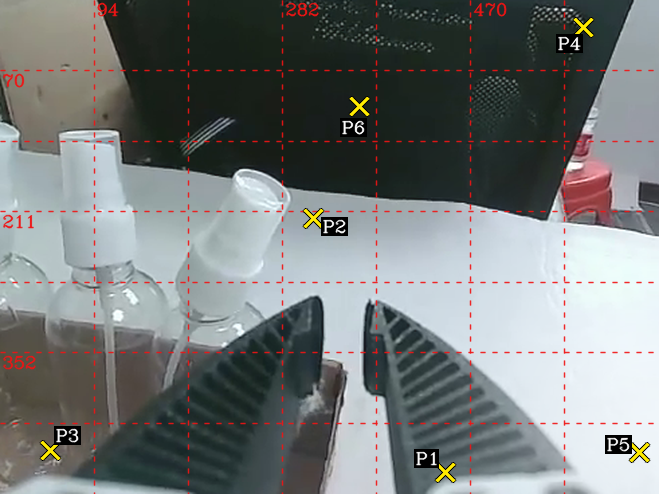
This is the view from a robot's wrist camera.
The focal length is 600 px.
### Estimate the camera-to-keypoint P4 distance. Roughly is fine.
About 44 cm.

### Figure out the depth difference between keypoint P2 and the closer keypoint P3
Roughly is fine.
20 cm.

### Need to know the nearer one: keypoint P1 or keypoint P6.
Looks like keypoint P1.

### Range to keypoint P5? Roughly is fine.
I'd say 28 cm.

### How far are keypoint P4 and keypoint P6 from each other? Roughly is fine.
I'd say 19 cm.

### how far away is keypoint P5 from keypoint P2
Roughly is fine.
Best guess: 26 cm.

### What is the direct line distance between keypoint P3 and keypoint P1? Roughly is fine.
roughly 22 cm

